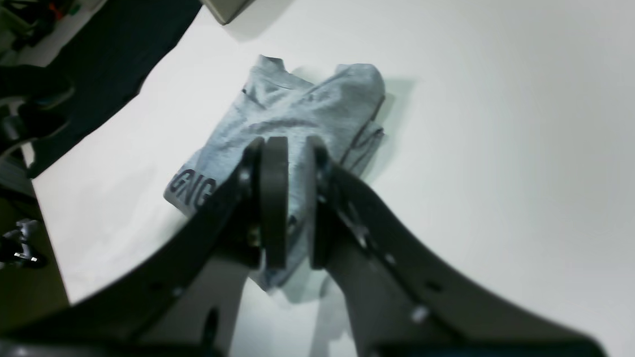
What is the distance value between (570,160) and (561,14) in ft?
0.50

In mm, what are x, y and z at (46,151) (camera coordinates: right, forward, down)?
(-533, 586, -52)

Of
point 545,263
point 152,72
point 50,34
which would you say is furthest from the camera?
point 50,34

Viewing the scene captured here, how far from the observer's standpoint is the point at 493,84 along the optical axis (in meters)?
0.28

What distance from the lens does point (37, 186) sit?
54.5 cm

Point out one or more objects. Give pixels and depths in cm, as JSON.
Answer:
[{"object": "T-shirt", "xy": [300, 103], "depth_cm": 28.7}]

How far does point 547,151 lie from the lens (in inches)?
9.42

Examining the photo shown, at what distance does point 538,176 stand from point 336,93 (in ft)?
0.57

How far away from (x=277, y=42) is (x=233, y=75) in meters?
0.08

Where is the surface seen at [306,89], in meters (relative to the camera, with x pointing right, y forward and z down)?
(-0.012, 0.338, -0.098)

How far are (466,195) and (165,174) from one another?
36.1 cm

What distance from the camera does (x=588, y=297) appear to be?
0.19 metres

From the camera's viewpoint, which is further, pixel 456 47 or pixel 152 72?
pixel 152 72

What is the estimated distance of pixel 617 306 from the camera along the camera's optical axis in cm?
18.4

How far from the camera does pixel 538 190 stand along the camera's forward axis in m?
0.23

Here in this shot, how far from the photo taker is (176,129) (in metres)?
0.45

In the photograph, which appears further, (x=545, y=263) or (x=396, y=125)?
(x=396, y=125)

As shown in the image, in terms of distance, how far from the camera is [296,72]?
0.40m
